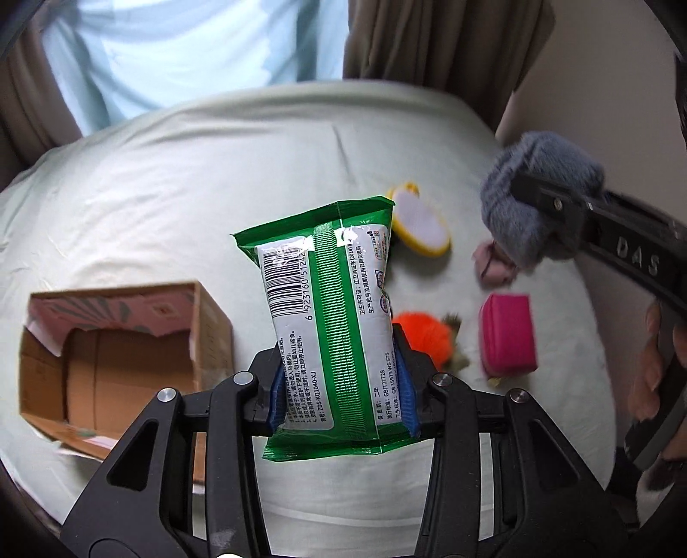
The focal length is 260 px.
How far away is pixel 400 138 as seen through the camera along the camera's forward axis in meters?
0.492

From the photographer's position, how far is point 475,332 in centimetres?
29.1

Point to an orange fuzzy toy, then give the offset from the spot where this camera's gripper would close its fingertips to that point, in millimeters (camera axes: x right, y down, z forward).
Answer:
[423, 335], offset (74, 30, 101)

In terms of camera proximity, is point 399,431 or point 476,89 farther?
point 476,89

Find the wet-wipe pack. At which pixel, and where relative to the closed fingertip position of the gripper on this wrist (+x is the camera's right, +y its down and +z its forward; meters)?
(328, 317), offset (-0.005, -0.017, -0.042)

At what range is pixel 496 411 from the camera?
63mm

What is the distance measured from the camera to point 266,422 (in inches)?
2.50

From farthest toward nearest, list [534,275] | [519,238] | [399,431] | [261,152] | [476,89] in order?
[476,89] → [261,152] → [534,275] → [519,238] → [399,431]

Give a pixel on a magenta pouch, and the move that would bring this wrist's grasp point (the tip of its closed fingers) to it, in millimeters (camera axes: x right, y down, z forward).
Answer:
[508, 337], offset (186, 47, 119)

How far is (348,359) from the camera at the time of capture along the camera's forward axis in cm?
8.5

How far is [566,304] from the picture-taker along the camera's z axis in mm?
318

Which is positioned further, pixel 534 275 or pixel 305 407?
pixel 534 275

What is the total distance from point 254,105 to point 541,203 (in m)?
0.589

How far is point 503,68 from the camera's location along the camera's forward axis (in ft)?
1.750

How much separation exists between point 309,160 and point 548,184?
39.2cm

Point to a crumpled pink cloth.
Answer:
[493, 266]

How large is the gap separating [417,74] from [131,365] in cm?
93.4

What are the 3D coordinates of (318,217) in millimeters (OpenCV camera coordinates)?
(-10, -19, 105)

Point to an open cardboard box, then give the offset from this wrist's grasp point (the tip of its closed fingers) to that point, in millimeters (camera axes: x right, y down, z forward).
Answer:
(125, 343), offset (-277, 65, 108)

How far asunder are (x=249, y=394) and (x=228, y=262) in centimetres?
28.2

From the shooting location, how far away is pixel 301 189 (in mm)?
396

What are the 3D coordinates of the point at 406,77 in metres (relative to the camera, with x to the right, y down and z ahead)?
(0.183, -0.546, 0.612)

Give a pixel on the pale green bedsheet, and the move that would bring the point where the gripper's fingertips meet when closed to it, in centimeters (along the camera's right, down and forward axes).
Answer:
[171,193], offset (-30.1, -16.0, 24.9)
